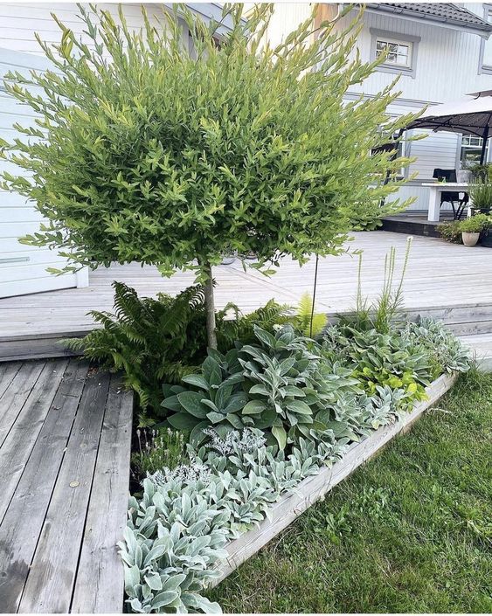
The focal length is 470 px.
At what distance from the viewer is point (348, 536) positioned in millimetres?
2027

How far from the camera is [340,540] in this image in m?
1.99

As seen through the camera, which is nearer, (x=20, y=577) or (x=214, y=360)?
(x=20, y=577)

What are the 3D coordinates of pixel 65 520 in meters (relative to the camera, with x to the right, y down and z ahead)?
(-0.62, 0.73, 1.60)

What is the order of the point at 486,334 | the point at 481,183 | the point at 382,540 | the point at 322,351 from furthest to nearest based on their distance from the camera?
the point at 481,183 > the point at 486,334 > the point at 322,351 > the point at 382,540

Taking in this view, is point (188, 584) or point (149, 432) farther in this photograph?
point (149, 432)

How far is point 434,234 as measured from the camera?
30.3 feet

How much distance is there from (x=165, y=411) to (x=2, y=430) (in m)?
0.79

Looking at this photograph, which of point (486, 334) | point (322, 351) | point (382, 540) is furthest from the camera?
point (486, 334)

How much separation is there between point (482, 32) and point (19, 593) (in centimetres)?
1467

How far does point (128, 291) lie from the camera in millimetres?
2795

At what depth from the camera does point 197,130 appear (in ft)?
6.34

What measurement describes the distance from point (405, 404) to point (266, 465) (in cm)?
101

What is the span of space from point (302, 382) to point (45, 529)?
4.40ft

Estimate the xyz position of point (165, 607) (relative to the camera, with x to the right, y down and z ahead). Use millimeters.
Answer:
(-248, 923, 1440)

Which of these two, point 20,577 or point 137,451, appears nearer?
point 20,577

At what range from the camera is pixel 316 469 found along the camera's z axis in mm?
2150

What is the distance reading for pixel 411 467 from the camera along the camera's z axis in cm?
248

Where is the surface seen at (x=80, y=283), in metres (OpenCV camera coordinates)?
(-1.57, -0.23, 4.45)

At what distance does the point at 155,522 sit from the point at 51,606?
437 mm

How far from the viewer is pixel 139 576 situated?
1.43 meters

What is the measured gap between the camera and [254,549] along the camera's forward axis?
6.11 ft

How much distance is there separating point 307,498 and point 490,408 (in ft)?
5.23
